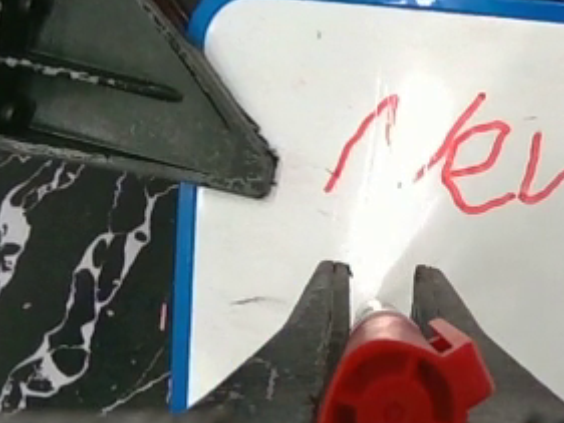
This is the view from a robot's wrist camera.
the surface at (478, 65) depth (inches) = 8.3
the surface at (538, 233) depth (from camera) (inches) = 8.4
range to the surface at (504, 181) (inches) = 8.4
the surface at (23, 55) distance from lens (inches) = 8.8
